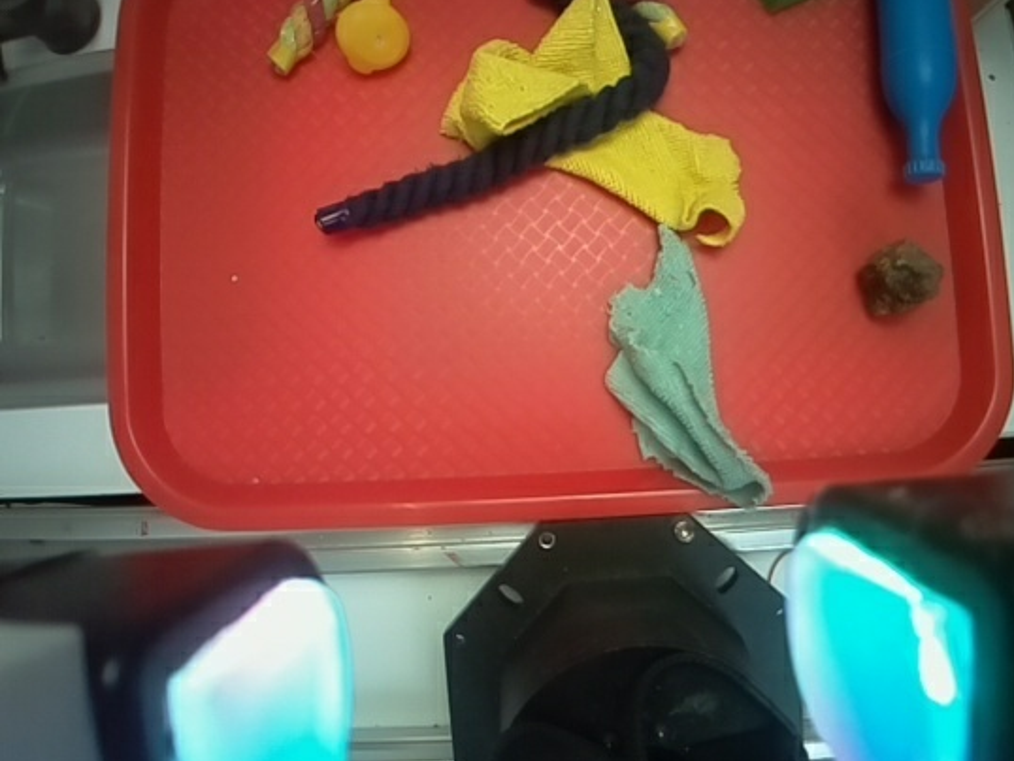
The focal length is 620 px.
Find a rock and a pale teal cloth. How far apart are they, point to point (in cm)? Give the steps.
Rock: at (903, 275), depth ≈ 26.1 cm
Pale teal cloth: at (677, 379), depth ≈ 25.2 cm
Gap in the image plane ≈ 10.8 cm
Depth gap = 26.1 − 25.2 = 0.9 cm
Total distance = √(gap in the image plane² + depth gap²) = √(10.8² + 0.9²) = 10.8 cm
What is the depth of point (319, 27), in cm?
27.7
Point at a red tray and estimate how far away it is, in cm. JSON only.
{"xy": [474, 445], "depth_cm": 27.7}
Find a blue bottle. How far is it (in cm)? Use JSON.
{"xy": [915, 57], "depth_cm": 27.0}
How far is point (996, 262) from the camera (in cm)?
27.4
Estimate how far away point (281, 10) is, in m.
0.29
